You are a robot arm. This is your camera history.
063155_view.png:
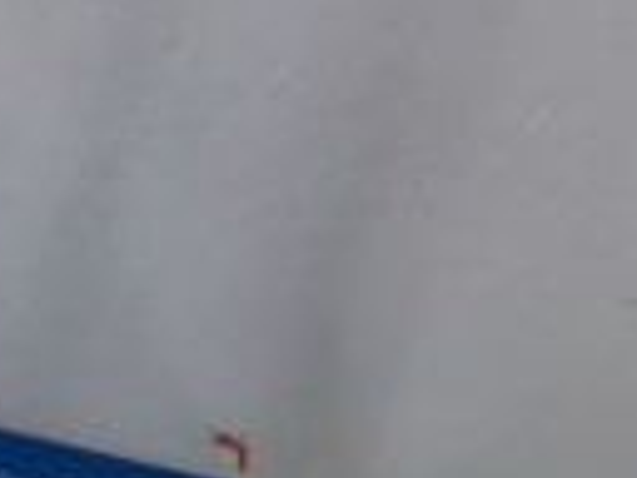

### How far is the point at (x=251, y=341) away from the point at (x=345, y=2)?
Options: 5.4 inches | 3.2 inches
3.2 inches

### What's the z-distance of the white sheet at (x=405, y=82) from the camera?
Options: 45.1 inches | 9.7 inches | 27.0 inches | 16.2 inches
9.7 inches

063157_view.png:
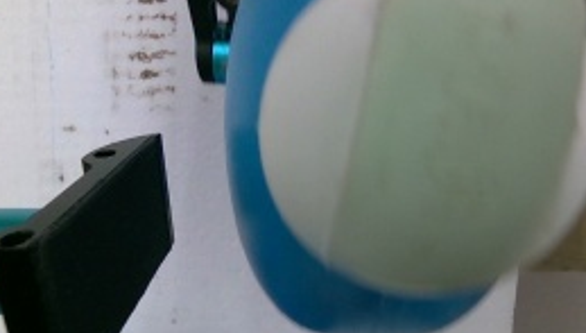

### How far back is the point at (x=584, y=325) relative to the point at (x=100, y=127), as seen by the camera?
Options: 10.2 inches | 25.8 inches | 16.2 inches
25.8 inches

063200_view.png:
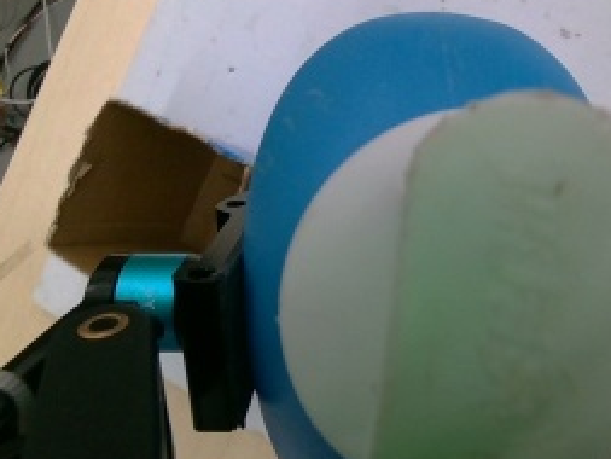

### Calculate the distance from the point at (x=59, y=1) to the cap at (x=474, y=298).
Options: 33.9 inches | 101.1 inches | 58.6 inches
58.6 inches

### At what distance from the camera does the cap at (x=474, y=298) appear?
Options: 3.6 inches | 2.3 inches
2.3 inches

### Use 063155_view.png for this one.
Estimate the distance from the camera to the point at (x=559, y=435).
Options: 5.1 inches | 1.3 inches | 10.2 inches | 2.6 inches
10.2 inches

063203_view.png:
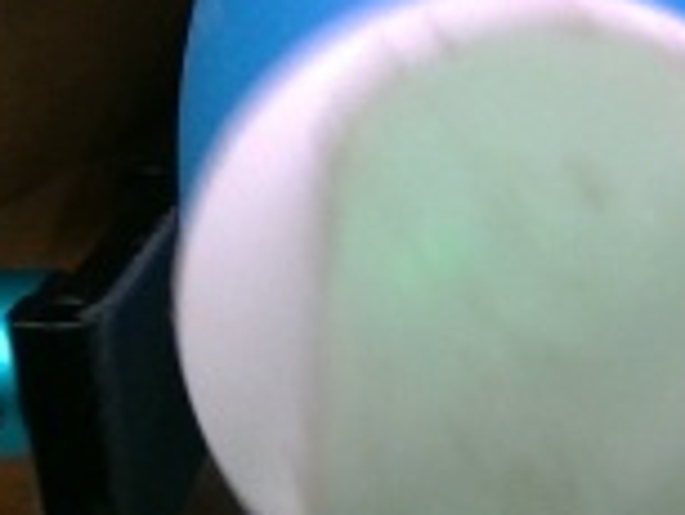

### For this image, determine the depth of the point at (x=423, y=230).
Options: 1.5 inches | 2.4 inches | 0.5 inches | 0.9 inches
2.4 inches

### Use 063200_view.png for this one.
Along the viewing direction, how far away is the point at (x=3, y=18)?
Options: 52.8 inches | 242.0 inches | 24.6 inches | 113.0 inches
52.8 inches

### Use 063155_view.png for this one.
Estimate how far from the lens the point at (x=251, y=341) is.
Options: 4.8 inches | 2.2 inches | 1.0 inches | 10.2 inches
10.2 inches

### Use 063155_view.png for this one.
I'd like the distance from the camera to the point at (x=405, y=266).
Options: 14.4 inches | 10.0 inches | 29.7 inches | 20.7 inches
10.0 inches

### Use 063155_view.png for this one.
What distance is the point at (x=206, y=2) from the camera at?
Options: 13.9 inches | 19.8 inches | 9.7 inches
9.7 inches

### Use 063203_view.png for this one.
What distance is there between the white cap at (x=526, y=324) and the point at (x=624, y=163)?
0.5 inches

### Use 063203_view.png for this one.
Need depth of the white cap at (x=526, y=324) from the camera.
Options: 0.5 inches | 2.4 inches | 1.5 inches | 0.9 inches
2.4 inches

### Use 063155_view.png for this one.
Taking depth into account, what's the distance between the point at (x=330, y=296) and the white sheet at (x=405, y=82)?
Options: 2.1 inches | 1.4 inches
2.1 inches

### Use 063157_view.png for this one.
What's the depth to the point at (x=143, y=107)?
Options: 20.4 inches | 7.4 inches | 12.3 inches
12.3 inches

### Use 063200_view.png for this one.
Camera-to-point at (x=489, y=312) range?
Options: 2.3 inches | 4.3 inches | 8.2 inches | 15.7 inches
2.3 inches

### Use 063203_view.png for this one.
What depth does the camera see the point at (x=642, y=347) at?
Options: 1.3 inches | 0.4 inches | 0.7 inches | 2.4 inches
2.4 inches

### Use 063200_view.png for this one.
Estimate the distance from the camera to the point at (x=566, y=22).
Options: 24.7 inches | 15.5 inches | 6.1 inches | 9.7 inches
15.5 inches

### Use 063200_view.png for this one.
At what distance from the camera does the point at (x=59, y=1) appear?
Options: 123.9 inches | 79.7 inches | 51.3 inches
51.3 inches

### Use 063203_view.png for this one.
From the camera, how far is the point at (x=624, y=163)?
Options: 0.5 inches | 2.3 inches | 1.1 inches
2.3 inches

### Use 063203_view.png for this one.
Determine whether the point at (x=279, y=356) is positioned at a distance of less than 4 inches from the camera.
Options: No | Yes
Yes

